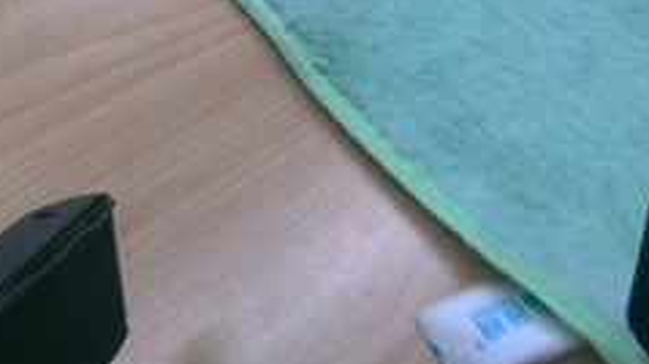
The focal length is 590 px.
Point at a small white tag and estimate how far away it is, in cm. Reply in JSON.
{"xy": [492, 332], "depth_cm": 13.1}
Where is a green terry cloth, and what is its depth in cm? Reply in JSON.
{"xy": [574, 61], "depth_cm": 16.3}
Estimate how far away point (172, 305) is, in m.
0.133
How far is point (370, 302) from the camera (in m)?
0.134
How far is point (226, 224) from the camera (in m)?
0.141
